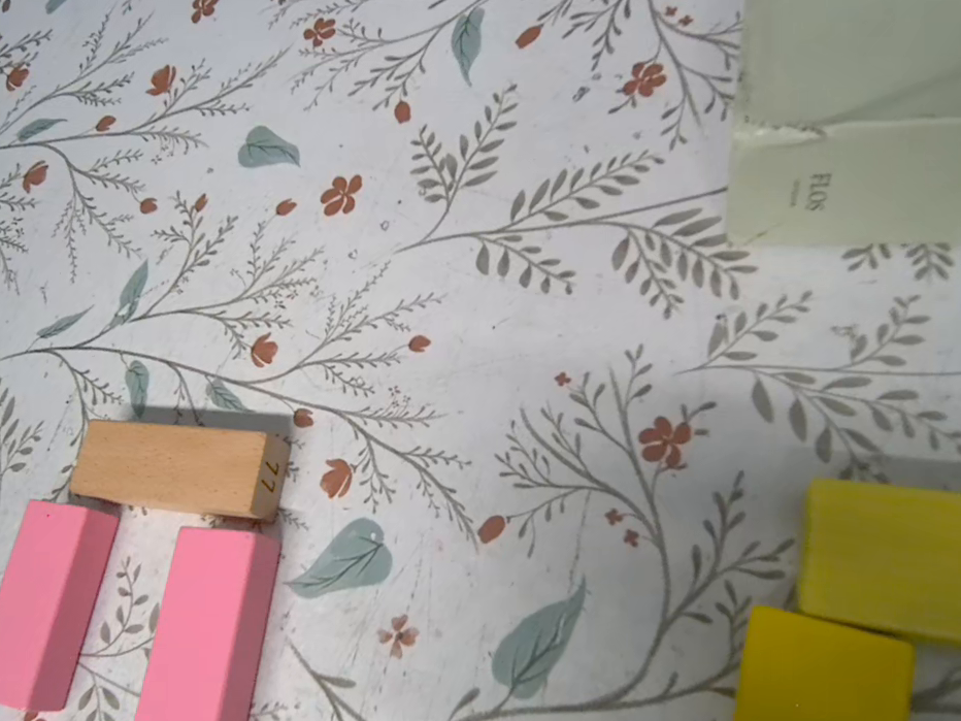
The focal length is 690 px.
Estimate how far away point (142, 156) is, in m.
0.302
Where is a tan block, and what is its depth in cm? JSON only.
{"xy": [205, 471], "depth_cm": 21.7}
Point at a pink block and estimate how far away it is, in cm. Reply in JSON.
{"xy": [191, 716], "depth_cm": 19.1}
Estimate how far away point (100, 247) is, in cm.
29.2
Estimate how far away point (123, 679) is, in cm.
22.1
